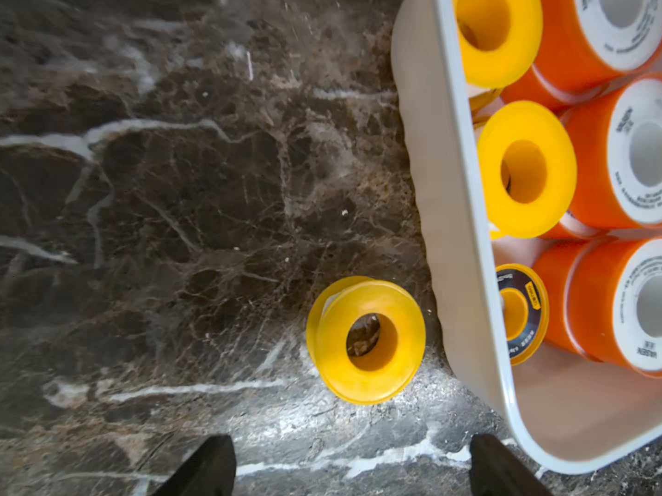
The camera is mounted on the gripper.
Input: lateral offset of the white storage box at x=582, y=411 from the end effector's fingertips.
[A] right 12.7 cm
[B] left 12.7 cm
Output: A
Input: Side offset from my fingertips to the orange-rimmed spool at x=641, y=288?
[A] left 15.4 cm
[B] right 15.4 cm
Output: B
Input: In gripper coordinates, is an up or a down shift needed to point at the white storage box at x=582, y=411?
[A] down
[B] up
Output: A
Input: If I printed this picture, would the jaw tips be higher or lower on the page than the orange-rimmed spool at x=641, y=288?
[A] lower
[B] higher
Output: A
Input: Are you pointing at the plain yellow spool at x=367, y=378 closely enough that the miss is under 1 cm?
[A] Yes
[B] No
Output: B
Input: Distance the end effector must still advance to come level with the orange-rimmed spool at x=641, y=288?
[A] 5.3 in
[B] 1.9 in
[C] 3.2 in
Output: C
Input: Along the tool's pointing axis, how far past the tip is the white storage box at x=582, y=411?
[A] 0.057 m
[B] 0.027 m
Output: A
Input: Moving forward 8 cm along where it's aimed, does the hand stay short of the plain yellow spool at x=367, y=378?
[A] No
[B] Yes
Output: A
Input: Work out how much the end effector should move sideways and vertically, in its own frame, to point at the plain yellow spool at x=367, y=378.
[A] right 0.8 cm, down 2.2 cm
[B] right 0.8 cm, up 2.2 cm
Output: A
